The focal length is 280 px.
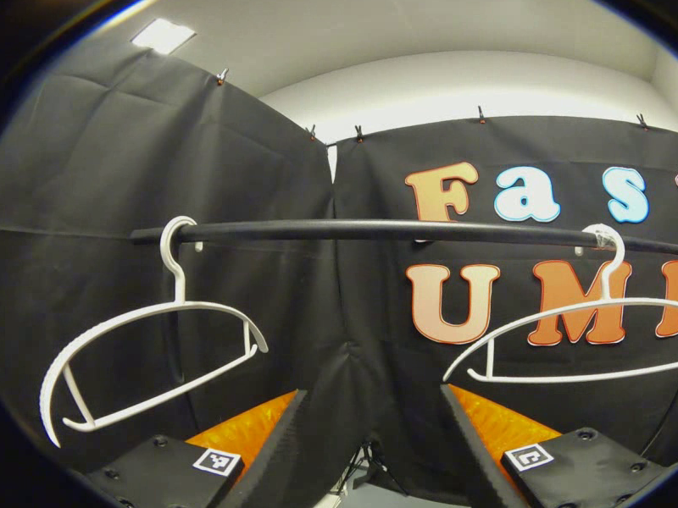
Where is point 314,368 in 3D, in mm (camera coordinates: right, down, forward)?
(-101, 486, 933)

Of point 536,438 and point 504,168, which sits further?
point 504,168

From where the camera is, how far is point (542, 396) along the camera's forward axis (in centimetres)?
60.7

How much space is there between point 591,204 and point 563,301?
41.9cm

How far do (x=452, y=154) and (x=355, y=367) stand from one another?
3.642ft

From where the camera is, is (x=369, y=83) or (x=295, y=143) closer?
(x=295, y=143)

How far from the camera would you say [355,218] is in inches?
47.56

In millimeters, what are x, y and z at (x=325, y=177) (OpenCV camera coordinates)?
(-72, -430, 1292)

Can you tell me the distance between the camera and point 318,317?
1012mm

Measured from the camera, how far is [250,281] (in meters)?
0.78

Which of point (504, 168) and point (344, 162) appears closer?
point (504, 168)

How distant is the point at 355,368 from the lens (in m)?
1.05

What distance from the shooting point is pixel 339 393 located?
969 millimetres

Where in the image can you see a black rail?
(414, 230)

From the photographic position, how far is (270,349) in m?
0.78

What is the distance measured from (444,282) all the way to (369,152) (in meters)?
0.81

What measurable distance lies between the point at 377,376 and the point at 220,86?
1426 millimetres

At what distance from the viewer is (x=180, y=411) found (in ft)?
1.56
